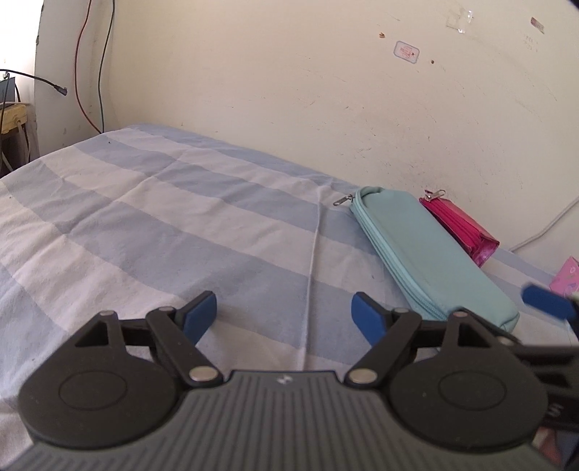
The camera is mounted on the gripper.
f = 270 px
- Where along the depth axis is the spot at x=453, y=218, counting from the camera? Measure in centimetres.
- Roughly 24.0 centimetres.
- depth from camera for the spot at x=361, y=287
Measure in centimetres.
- Roughly 19.8 centimetres.
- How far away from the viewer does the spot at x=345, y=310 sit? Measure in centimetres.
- Roughly 17.5 centimetres.
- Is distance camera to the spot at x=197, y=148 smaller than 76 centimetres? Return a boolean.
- True
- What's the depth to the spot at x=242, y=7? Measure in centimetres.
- Roughly 27.5 centimetres.
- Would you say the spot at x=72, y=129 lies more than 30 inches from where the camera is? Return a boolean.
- False
